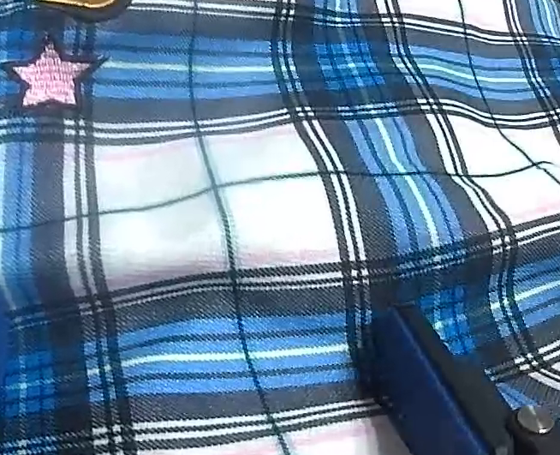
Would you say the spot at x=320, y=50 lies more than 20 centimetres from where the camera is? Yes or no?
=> no
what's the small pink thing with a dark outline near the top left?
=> it's a star-shaped patch on the fabric.
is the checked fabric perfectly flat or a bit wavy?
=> it's a bit wavy, with soft ripples across it.
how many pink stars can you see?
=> just one
